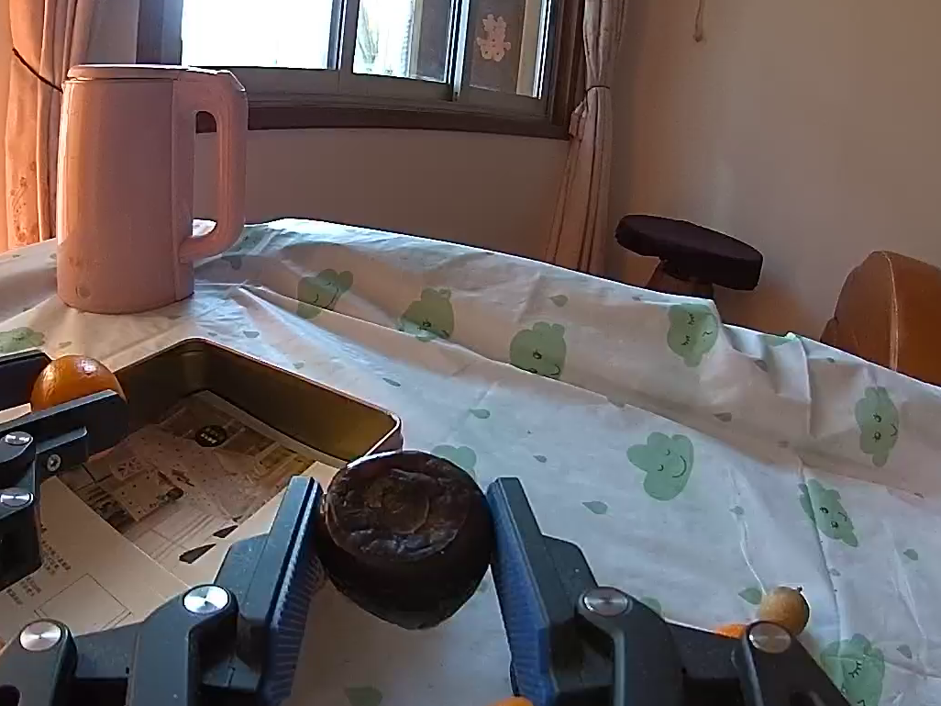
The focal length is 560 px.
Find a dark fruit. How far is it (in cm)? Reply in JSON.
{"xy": [405, 541], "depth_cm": 9.9}
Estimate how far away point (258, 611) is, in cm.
7.3
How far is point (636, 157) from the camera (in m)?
2.339
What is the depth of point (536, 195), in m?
2.208
